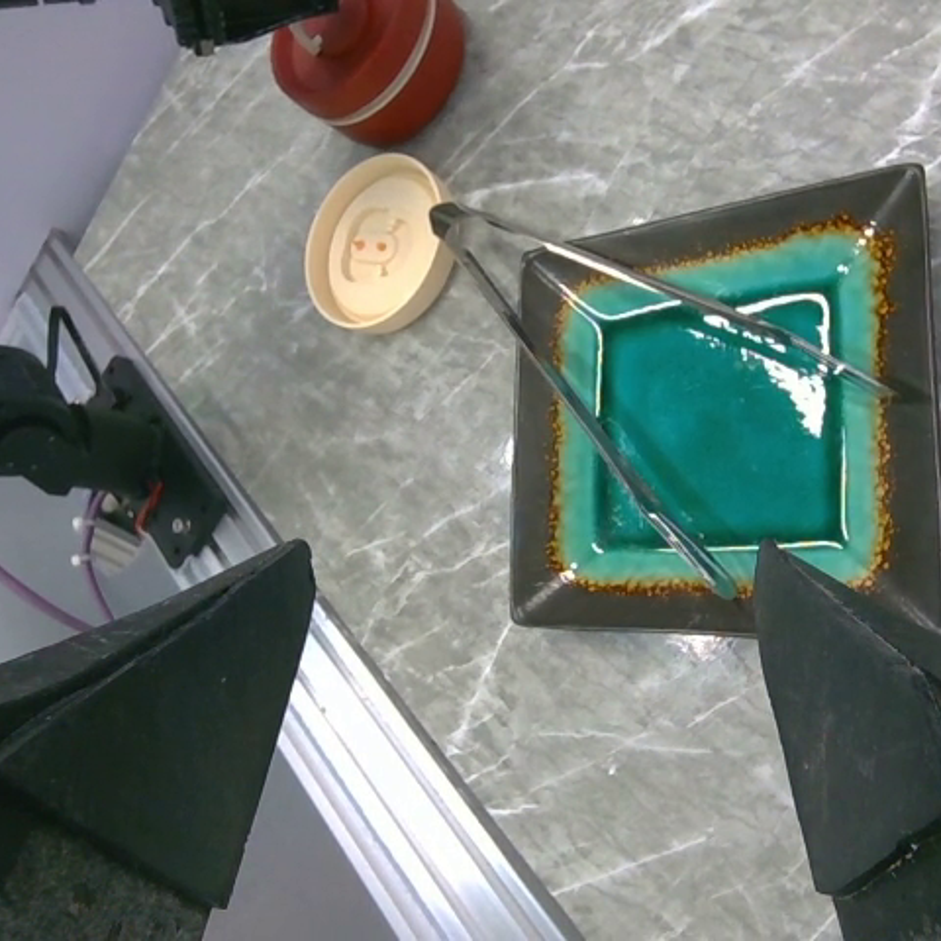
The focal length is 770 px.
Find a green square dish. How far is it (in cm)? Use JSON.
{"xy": [757, 449], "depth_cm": 36.3}
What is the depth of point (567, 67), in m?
0.462
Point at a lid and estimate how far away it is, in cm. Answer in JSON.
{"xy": [377, 265], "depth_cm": 51.1}
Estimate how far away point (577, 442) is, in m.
0.408
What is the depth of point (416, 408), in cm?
48.4
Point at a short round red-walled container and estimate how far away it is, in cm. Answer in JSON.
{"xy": [373, 67], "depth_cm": 46.1}
